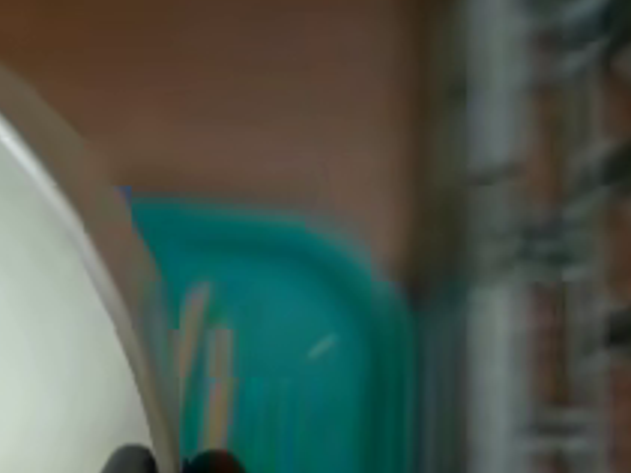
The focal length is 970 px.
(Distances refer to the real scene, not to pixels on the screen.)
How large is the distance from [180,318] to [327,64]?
99mm

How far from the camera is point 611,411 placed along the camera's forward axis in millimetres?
302

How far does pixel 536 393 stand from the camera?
0.987ft

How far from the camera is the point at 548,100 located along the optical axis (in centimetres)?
31.5

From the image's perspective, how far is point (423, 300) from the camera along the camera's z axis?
0.313 meters

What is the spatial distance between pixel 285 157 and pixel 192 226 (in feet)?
0.126

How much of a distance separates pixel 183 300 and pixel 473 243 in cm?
9.9

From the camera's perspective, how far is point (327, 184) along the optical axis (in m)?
0.324

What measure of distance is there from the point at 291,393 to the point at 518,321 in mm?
83

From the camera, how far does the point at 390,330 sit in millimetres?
315

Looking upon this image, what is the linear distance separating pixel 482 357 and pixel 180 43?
0.151 meters

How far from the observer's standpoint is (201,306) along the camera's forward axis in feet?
1.034

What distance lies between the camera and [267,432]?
0.309 meters

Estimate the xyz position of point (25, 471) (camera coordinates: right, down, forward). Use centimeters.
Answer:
(-4.2, 3.4, 13.8)

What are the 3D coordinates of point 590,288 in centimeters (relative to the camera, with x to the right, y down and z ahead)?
(8.0, 1.5, 30.6)

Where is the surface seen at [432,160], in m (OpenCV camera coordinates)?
(0.037, -0.025, 0.325)

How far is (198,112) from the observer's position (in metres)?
0.327

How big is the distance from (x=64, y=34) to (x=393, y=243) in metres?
0.134
